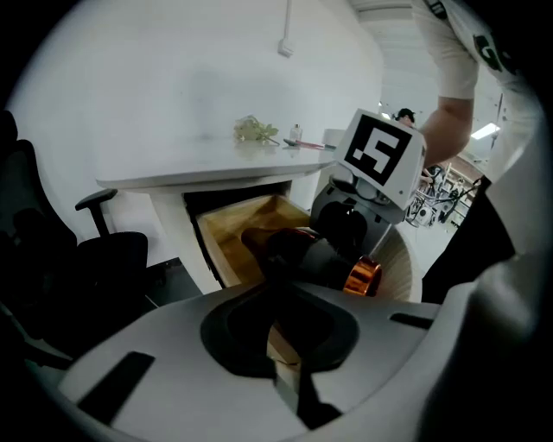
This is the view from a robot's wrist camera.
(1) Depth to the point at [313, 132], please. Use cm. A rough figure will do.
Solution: 78 cm.
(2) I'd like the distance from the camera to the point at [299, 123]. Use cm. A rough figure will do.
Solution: 70 cm.
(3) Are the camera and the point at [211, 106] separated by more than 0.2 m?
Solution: Yep.
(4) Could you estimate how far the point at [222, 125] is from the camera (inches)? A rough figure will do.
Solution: 20 in.
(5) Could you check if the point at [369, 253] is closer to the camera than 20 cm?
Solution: Yep.
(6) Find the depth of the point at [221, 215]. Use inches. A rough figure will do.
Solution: 11 in.
